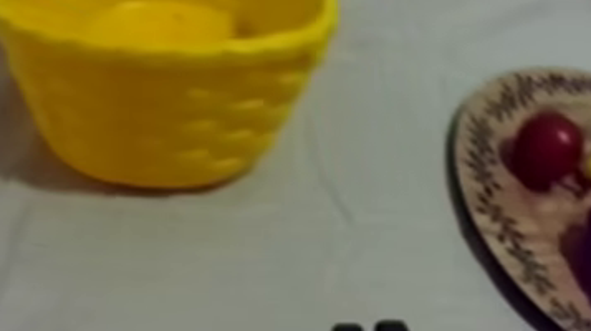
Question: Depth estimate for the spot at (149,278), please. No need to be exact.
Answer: 33 centimeters

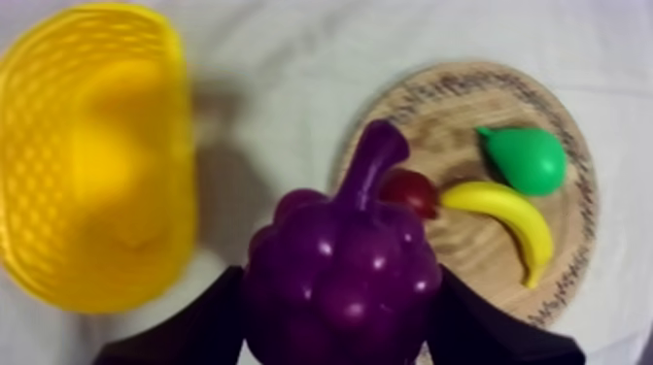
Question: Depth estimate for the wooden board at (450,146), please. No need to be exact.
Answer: 37 centimeters

